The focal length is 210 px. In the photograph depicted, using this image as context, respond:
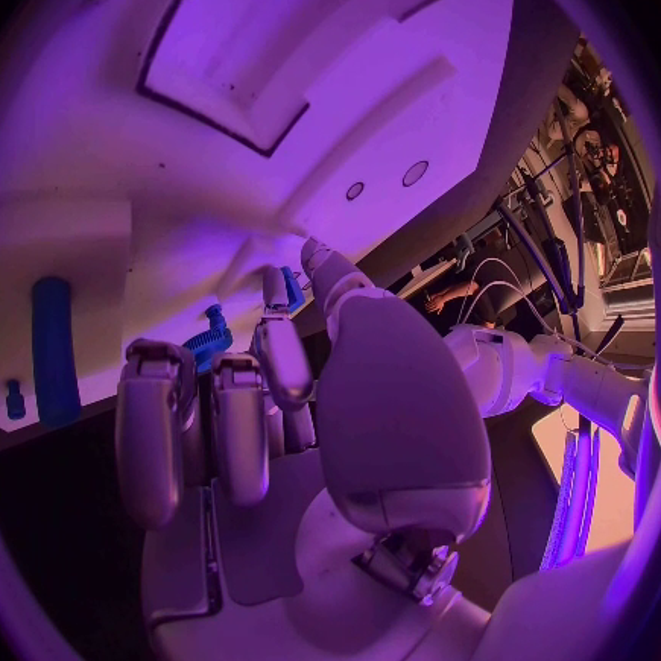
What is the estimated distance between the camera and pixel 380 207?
14.4 centimetres

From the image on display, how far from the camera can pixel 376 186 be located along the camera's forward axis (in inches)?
4.48

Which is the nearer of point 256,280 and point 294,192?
point 294,192

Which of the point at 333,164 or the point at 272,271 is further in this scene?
the point at 272,271

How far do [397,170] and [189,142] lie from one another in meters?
0.112

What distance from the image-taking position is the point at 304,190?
94 mm

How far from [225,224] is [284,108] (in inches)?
2.42

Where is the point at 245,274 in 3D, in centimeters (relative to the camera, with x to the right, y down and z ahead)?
(-5.5, -2.9, 12.3)

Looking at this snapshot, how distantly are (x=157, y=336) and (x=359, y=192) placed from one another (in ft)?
0.551

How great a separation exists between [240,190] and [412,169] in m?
0.107

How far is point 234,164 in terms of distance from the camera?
0.209ft

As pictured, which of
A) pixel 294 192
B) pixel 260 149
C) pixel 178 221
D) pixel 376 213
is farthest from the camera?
pixel 376 213

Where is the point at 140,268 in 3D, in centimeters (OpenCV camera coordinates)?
(-9.0, -2.4, 7.0)

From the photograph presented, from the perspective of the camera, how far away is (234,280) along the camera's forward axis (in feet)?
0.396

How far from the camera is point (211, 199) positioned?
71mm

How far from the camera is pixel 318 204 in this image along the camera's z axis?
102 millimetres

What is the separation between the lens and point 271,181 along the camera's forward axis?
3.22 inches
